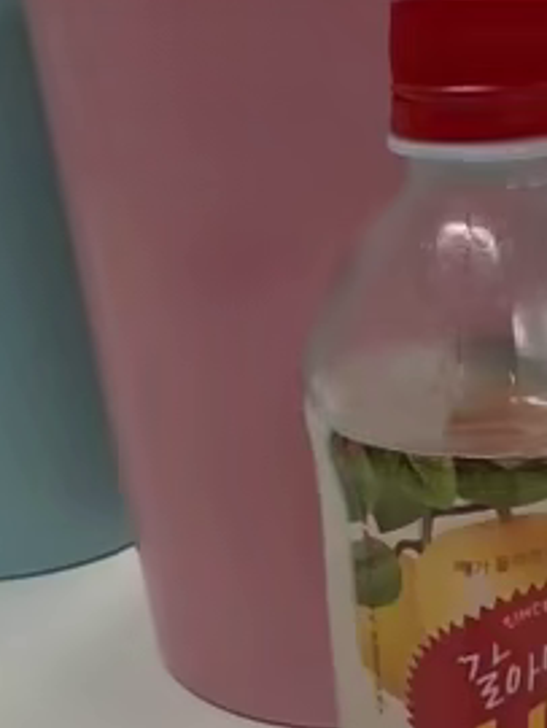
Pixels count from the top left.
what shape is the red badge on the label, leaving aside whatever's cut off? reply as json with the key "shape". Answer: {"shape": "rounded with a jagged, zigzag edge"}
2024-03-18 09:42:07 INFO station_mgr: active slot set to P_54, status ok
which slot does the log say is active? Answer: the log says the active slot is P_54.
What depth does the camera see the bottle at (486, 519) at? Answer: 169 millimetres
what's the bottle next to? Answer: the bottle is right next to a pink container, standing in front of it.
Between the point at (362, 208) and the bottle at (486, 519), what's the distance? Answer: 108 millimetres
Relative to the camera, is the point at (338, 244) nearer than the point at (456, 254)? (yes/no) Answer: no
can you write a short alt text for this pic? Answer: a clear plastic bottle with a red cap stands in front of pink and teal containers on a white surface.
